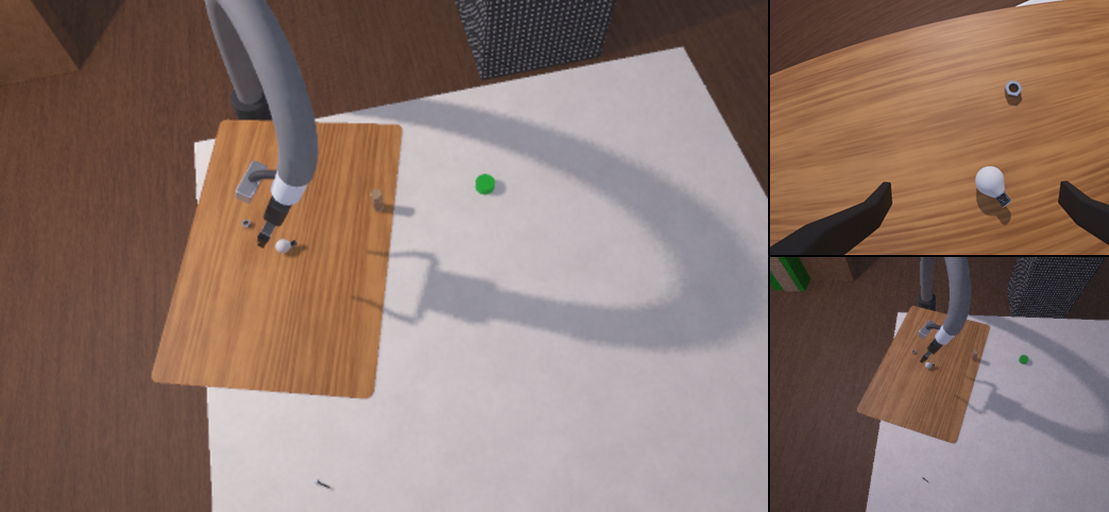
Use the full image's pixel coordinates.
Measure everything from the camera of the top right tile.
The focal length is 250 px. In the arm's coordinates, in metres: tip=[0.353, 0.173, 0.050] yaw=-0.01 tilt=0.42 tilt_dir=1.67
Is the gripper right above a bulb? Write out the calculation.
Bulb: at (992, 184)
Spot straight below the gripper: (973, 194)
Error right in the picture ~ 0.017 m
Error up in the picture ~ 0.008 m
Picture right, in the arm's axes = (cos(yaw), sin(yaw)) = (cos(-0.01), sin(-0.01)) = (1.000, -0.010)
Picture up, in the arm's axes = (-sin(yaw), cos(yaw)) = (0.010, 1.000)
Move = error right * picture right + error up * picture up = 0.017 * (1.000, -0.010) + 0.008 * (0.010, 1.000) = (0.017, 0.008) m
Goal = tip + move = (0.353, 0.173) + (0.017, 0.008) = (0.370, 0.181) m
Length of the move = sqrt(0.017**2 + 0.008**2) = 0.019 m
Lined up (within 0.02 m)? 0.019 < 0.02, so yes
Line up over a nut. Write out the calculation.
Nut: at (1015, 85)
Spot straight below the gripper: (973, 194)
Error right in the picture ~ 0.045 m
Error up in the picture ~ 0.111 m
Picture right, in the arm's axes = (cos(yaw), sin(yaw)) = (cos(-0.01), sin(-0.01)) = (1.000, -0.010)
Picture up, in the arm's axes = (-sin(yaw), cos(yaw)) = (0.010, 1.000)
Move = error right * picture right + error up * picture up = 0.045 * (1.000, -0.010) + 0.111 * (0.010, 1.000) = (0.046, 0.111) m
Goal = tip + move = (0.353, 0.173) + (0.046, 0.111) = (0.399, 0.284) m
Length of the move = sqrt(0.046**2 + 0.111**2) = 0.120 m
Lined up to begin with (within 0.02 m)? 0.120 >= 0.02, so no
